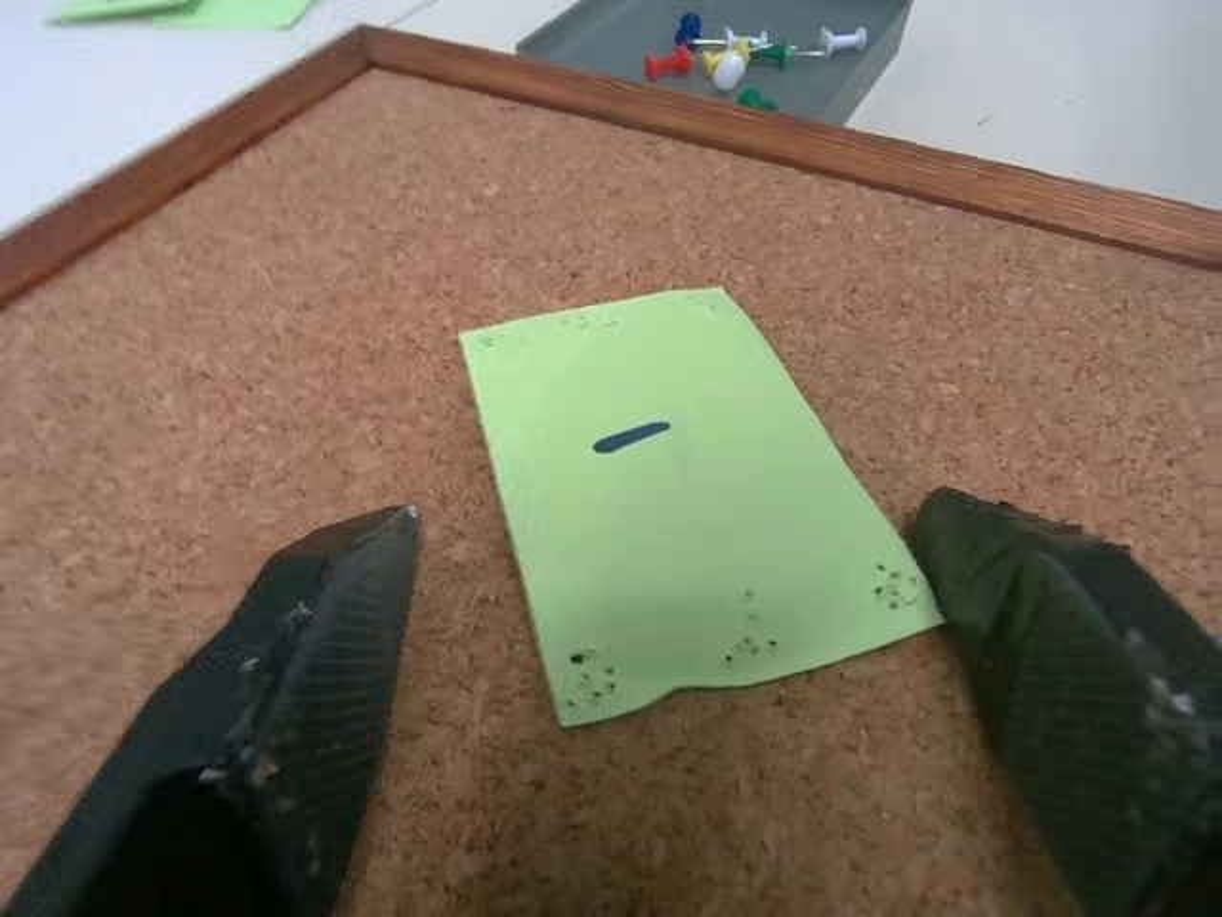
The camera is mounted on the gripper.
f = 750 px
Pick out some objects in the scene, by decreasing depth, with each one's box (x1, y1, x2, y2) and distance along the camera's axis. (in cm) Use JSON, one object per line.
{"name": "blue push pin", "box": [674, 11, 726, 48], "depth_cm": 22.5}
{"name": "white push pin", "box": [819, 27, 869, 57], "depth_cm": 21.7}
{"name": "green push pin", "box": [752, 42, 827, 69], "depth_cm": 21.5}
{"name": "red push pin", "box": [643, 46, 693, 82], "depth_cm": 21.2}
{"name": "white push pin", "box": [712, 50, 747, 92], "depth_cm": 20.5}
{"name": "cork board", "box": [0, 71, 1222, 915], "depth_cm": 13.1}
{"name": "green paper note", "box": [462, 290, 941, 726], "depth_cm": 10.7}

